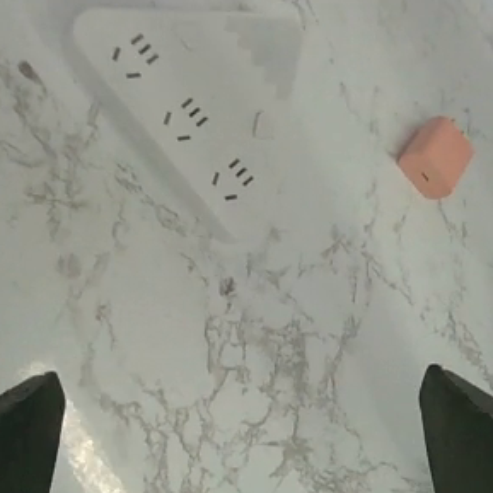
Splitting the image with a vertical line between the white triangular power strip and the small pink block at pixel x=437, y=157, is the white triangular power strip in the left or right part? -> left
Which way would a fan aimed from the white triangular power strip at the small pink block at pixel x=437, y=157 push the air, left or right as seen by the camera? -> right
